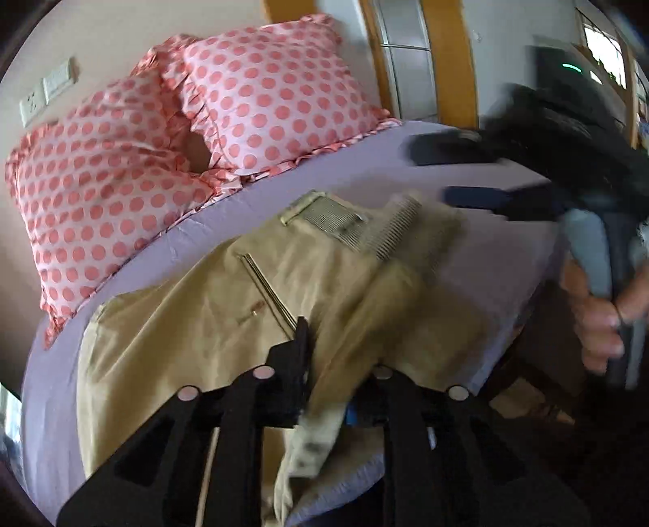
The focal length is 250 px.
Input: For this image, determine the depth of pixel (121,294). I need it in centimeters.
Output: Estimated at 23.2 centimeters.
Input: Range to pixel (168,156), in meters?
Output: 0.415 meters, roughly.
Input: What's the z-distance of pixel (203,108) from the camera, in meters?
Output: The camera is 0.412 meters from pixel (203,108).
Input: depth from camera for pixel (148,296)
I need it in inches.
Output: About 8.6 inches from the camera.
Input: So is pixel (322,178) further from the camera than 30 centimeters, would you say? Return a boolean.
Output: true
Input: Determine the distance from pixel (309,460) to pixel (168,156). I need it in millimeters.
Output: I get 561 millimeters.
